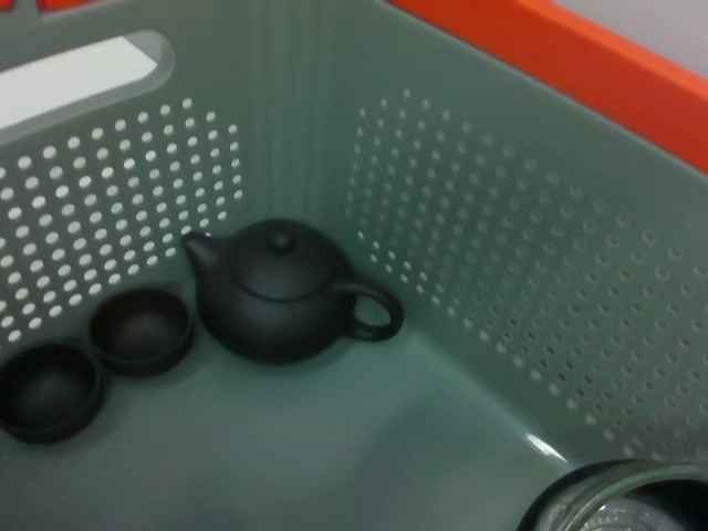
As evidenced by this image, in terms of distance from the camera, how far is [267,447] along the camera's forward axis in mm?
314

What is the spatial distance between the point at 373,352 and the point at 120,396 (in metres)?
0.13

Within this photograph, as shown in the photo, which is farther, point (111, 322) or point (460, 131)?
point (111, 322)

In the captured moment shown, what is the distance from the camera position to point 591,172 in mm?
250

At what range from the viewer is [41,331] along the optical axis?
322mm

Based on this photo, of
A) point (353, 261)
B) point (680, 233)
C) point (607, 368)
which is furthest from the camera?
point (353, 261)

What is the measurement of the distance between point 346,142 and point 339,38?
56 millimetres

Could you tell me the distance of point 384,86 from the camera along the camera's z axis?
0.29 meters

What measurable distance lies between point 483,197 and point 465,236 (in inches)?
1.01

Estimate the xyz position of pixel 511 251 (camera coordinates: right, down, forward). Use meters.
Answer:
(0.066, -0.008, 0.295)

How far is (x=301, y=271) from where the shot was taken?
0.33 meters

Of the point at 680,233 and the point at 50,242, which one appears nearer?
the point at 680,233

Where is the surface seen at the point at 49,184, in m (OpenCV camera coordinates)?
(-0.128, -0.035, 0.278)

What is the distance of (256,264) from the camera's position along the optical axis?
0.33 m

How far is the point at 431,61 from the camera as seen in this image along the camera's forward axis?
269 mm

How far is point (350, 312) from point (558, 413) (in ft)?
0.38

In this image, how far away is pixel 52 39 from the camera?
235 mm

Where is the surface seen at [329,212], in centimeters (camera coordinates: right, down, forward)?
(-1.7, -3.1, 36.4)

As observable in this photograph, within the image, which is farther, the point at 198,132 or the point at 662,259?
the point at 198,132

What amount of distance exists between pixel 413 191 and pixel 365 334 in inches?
3.38

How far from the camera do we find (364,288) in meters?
0.34

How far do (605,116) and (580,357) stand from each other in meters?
0.11

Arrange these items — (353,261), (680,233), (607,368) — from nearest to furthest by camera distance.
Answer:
(680,233)
(607,368)
(353,261)
